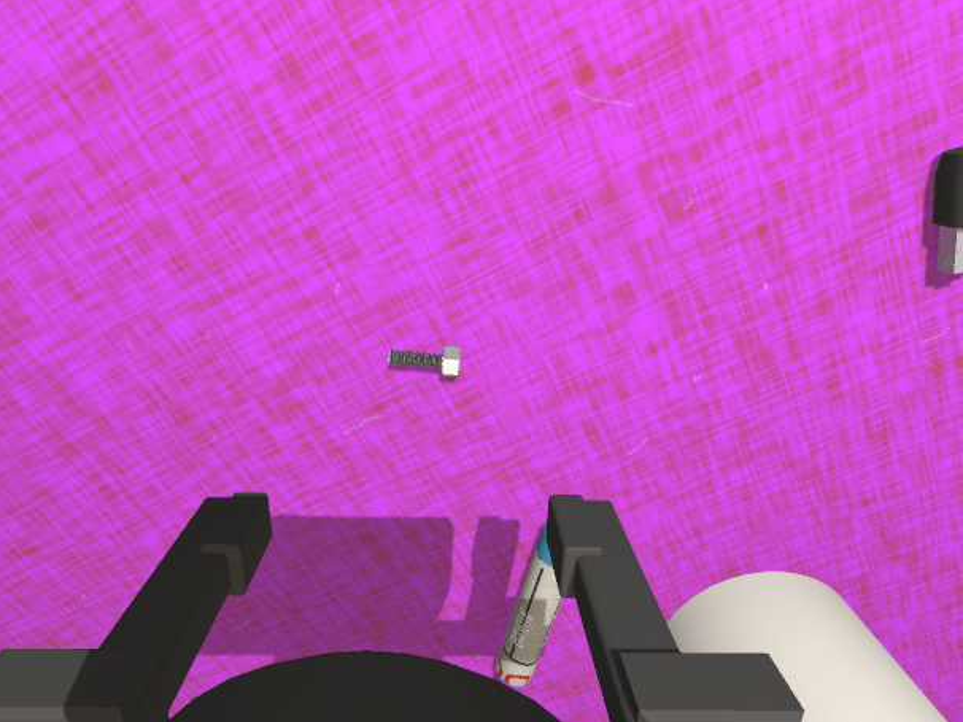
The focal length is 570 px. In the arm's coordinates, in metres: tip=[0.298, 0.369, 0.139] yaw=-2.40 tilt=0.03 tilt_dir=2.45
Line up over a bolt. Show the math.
Bolt: pixel (429, 360)
Going straight down, the gripper lands at: (424, 375)
Offset right in the picture: about 0.002 m
Offset up in the picture: about 0.008 m
Picture right, in the arm's axes = (cos(yaw), sin(yaw)) = (cos(-2.40), sin(-2.40)) = (-0.737, -0.675)
Picture up, in the arm's axes = (-sin(yaw), cos(yaw)) = (0.675, -0.737)
Move = offset right * picture right + offset up * picture up = 0.002 * (-0.737, -0.675) + 0.008 * (0.675, -0.737) = (0.004, -0.007) m
Goal = tip + move = (0.298, 0.369) + (0.004, -0.007) = (0.302, 0.362) m
Length of the move = sqrt(0.004^2 + (-0.007)^2) = 0.008 m
Lined up before the move (within 0.02 m)? 0.008 < 0.02, so yes
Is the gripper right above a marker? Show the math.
Marker: pixel (529, 621)
Going straight down, the gripper lands at: (424, 375)
Offset right in the picture: about 0.042 m
Offset up in the picture: about -0.098 m
Picture right, in the arm's axes = (cos(yaw), sin(yaw)) = (cos(-2.40), sin(-2.40)) = (-0.737, -0.675)
Picture up, in the arm's axes = (-sin(yaw), cos(yaw)) = (0.675, -0.737)
Move = offset right * picture right + offset up * picture up = 0.042 * (-0.737, -0.675) + (-0.098) * (0.675, -0.737) = (-0.097, 0.044) m
Goal = tip + move = (0.298, 0.369) + (-0.097, 0.044) = (0.201, 0.413) m
Length of the move = sqrt((-0.097)^2 + 0.044^2) = 0.107 m
Lined up (within 0.02 m)? 0.107 >= 0.02, so no
